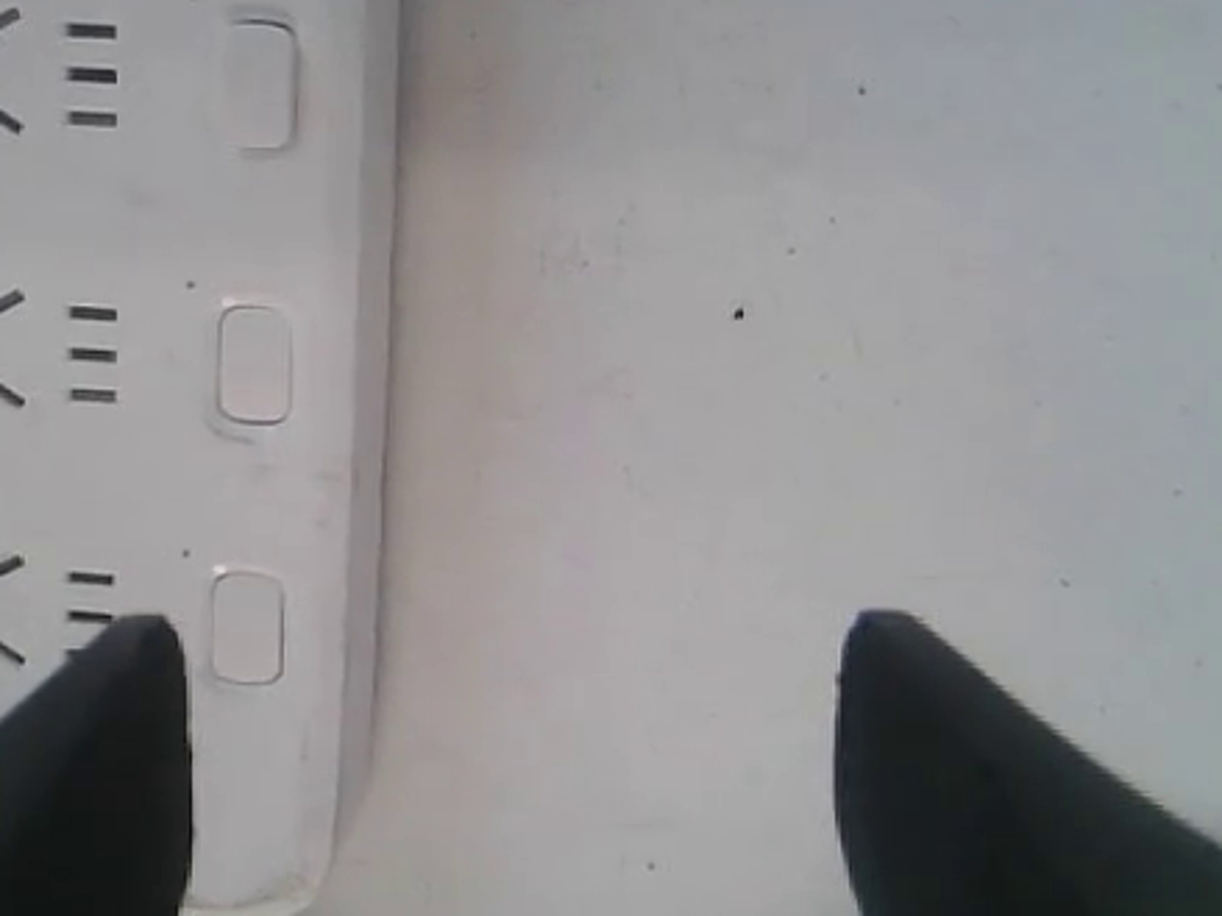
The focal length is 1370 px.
the power strip at (x=162, y=162) / the switch at (x=249, y=627) distance: 3 in.
